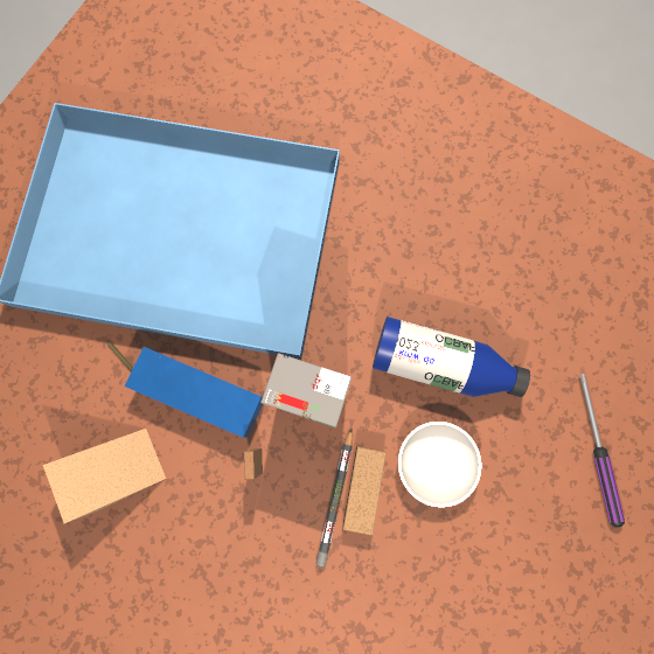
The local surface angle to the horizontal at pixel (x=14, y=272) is 90°.
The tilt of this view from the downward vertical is 11°.
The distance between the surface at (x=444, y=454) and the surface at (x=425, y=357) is 11.1 centimetres.
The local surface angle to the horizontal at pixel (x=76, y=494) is 41°.
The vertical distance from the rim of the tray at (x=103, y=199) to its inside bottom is 2.9 centimetres.
